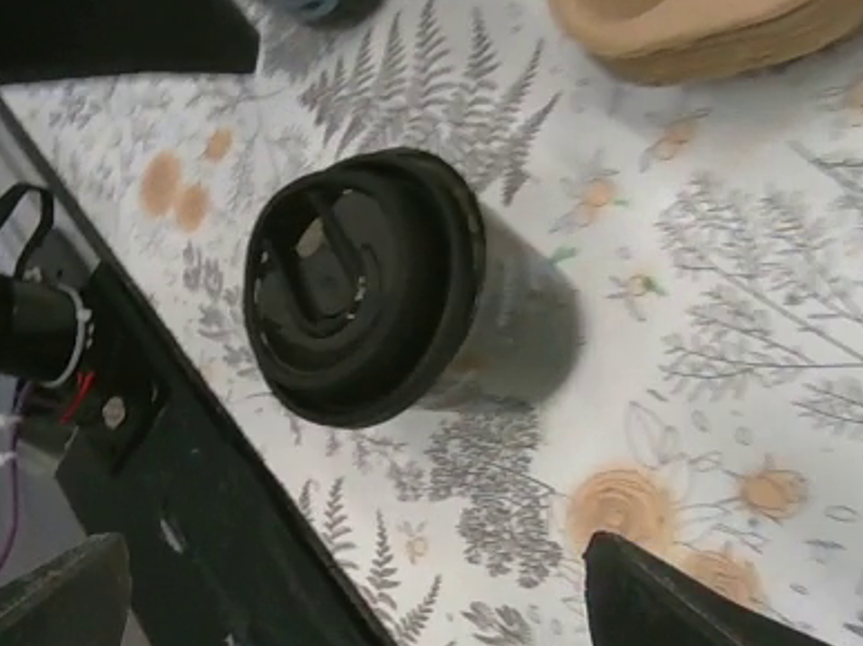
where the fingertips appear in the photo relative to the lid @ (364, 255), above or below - below
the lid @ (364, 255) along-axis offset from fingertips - 0.134 m
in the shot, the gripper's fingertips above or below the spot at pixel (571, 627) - above
